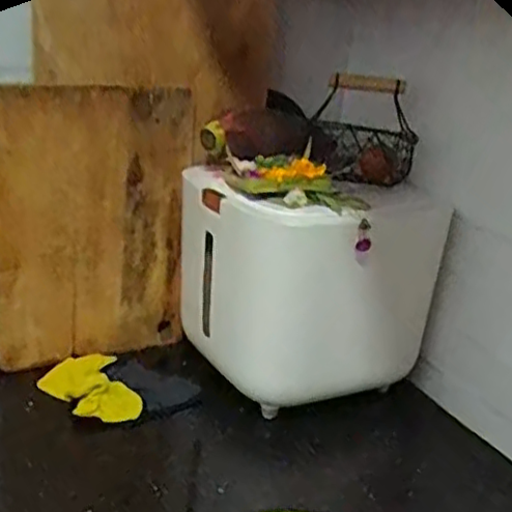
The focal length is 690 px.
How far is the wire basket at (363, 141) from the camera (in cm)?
83.2
